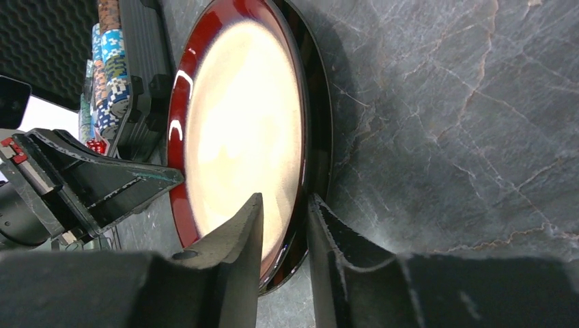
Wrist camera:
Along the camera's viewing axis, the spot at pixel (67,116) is 637 mm out.
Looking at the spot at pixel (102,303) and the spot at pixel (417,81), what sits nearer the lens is the spot at pixel (102,303).
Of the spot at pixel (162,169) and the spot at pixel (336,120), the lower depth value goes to the spot at pixel (336,120).
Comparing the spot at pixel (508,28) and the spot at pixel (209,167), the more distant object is the spot at pixel (209,167).
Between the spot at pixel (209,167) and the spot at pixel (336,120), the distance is 133 mm.
